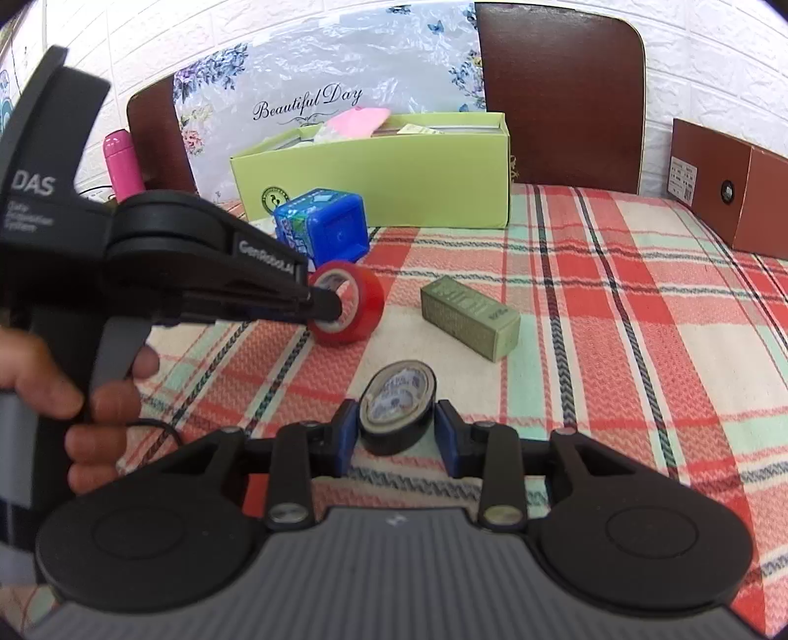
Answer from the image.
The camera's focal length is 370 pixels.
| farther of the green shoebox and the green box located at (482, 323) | green shoebox |
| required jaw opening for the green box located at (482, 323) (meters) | 0.029 |
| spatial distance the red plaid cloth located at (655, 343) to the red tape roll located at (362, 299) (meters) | 0.180 |
